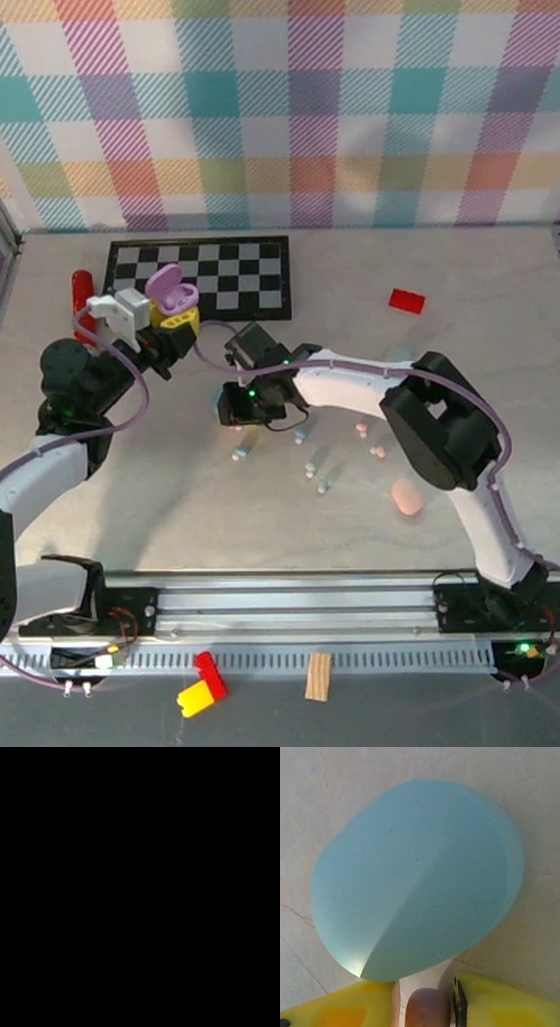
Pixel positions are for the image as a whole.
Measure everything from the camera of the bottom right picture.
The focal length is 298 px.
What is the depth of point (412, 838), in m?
0.06
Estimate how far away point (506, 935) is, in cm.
8.2
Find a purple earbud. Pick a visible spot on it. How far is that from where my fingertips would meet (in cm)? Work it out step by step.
Where the fingertips would meet: pixel (427, 988), depth ≈ 9.3 cm
Purple earbud: pixel (428, 1023), depth ≈ 8.6 cm
Ahead = object depth - fingertip depth = 8.6 - 9.3 = -0.7 cm
Right of the fingertips ≈ 0.0 cm
Down from the fingertips ≈ 0.8 cm
Total distance = √(ahead² + right² + down²) = √((-0.7)² + 0.0² + 0.8²) = 1.1 cm
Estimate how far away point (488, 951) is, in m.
0.09
